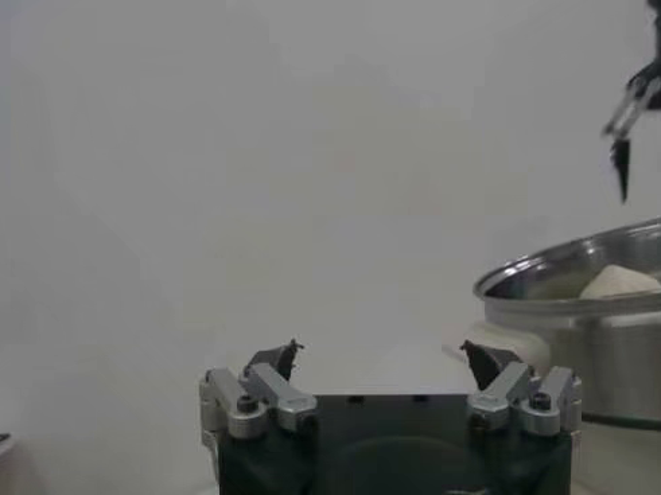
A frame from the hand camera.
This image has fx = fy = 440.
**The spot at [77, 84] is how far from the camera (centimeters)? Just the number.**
66.9

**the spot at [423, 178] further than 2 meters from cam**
No.

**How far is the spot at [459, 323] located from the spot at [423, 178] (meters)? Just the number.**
0.232

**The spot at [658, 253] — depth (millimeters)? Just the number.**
406

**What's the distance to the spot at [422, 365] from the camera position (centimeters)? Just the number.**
68.0

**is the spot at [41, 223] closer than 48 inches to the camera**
Yes.

